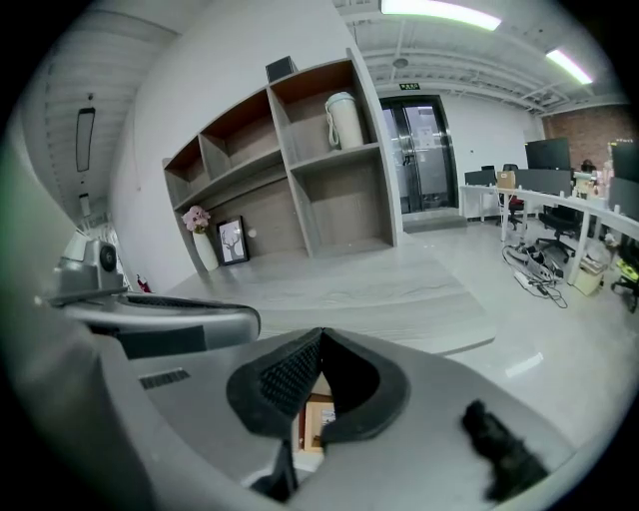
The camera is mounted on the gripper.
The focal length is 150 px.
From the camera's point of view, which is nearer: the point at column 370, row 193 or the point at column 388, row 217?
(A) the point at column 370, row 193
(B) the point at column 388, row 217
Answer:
B
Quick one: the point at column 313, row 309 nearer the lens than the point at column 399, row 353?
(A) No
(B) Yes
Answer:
A
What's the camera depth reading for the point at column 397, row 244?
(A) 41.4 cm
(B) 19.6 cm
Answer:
A
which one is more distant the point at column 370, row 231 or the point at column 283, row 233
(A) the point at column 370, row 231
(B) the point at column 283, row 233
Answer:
B
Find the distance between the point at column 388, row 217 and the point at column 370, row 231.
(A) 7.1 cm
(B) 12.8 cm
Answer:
B
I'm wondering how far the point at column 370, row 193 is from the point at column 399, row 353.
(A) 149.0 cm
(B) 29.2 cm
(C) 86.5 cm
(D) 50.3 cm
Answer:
D
